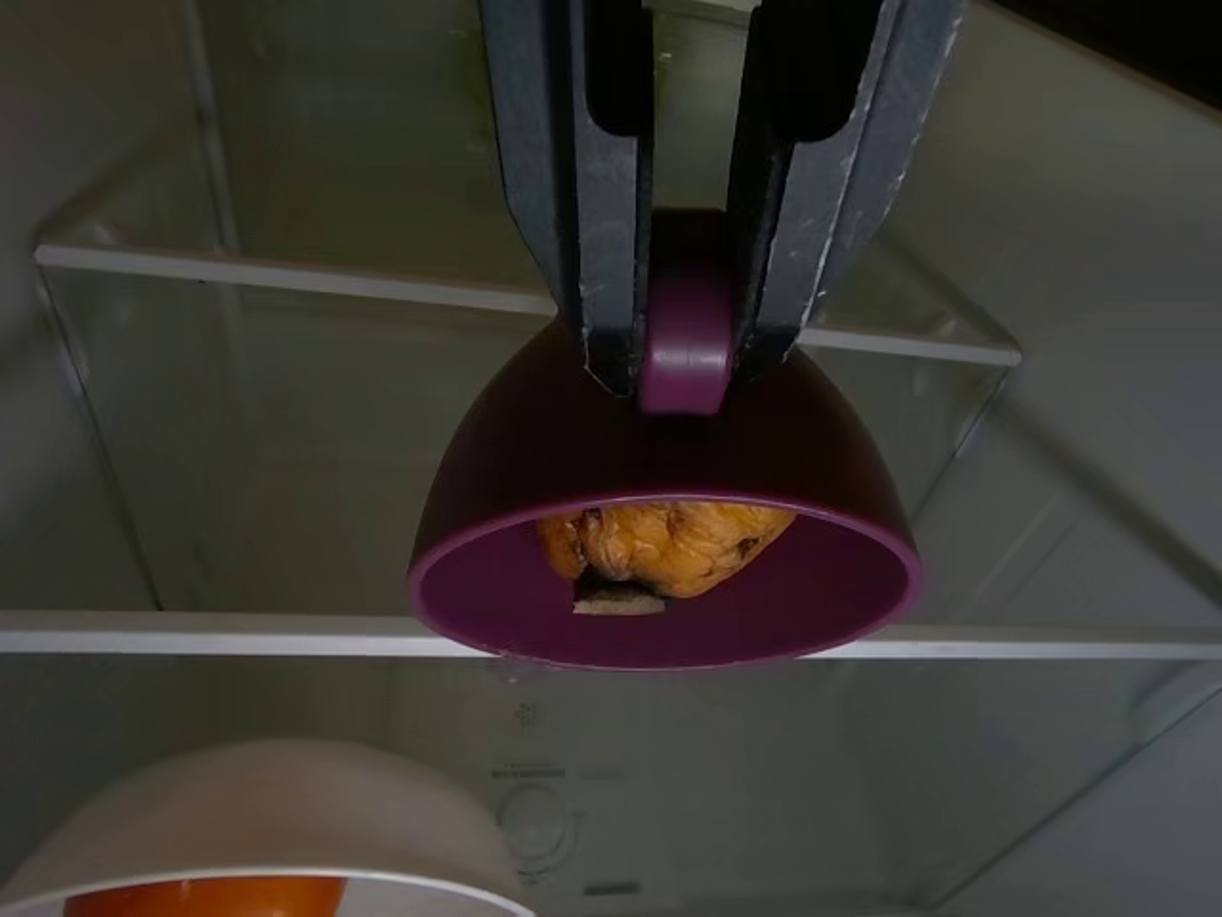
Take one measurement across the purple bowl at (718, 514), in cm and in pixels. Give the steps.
Actual size ≈ 8.5 cm
Opposite edges: (436, 479), (910, 539)
Size in pixels = √((910 − 436)² + (539 − 479)²) = 478 px
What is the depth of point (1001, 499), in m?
0.389
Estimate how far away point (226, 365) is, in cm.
53.6
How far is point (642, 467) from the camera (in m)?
0.108
